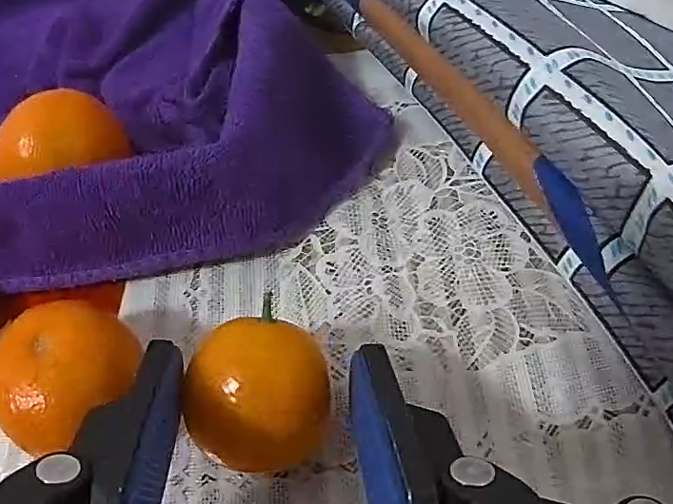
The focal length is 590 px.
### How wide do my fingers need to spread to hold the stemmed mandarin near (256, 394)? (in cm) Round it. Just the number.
3

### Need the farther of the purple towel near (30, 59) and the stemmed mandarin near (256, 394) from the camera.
purple towel

